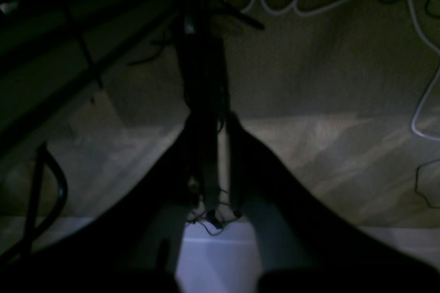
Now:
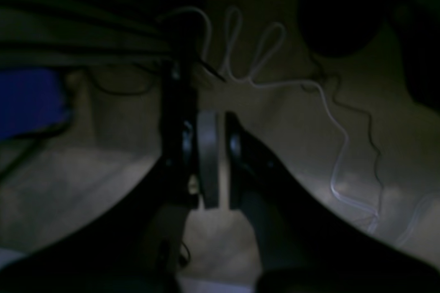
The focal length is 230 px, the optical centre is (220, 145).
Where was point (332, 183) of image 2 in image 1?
[414, 122]
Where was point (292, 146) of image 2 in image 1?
[357, 85]
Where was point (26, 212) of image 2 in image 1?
[84, 190]
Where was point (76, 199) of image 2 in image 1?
[123, 174]
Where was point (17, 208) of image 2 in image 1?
[76, 188]
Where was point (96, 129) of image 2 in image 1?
[116, 108]
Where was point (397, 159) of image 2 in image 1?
out of view
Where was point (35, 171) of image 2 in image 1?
[76, 156]
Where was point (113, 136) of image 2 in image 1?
[137, 112]
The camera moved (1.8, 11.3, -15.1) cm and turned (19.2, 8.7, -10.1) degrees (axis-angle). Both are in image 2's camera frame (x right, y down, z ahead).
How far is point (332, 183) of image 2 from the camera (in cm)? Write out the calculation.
In image 1: (414, 122)
Lens distortion: small
Without the rotation = (414, 122) rotated by (-19.2, -8.7, 10.1) degrees = (362, 228)
Parallax in y = 228 - 183 = 45 px
Pixels from centre = 228 - 145 = 83 px
Depth = (focal length * move down - pixels from centre * move ahead) / parallax = (230 * 11.3 - 83 * (-15.1)) / 45 = (2599 - (-1253.3)) / 45 = 3852.3 / 45 = 85.6 cm
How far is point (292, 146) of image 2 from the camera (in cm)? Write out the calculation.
In image 1: (357, 85)
Lens distortion: small
Without the rotation = (357, 85) rotated by (-19.2, -8.7, 10.1) degrees = (313, 184)
Parallax in y = 184 - 146 = 38 px
Pixels from centre = 184 - 145 = 39 px
Depth = (focal length * move down - pixels from centre * move ahead) / parallax = (230 * 11.3 - 39 * (-15.1)) / 38 = (2599 - (-588.9)) / 38 = 3187.9 / 38 = 83.9 cm
